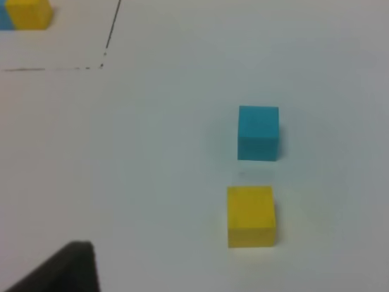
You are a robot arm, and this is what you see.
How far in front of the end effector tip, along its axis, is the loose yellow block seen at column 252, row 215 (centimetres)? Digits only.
21.2
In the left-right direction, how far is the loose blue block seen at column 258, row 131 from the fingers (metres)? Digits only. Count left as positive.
-0.030
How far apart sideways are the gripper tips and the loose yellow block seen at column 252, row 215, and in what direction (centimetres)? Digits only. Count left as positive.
-2.0
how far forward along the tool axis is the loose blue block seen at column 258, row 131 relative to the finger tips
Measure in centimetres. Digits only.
28.7
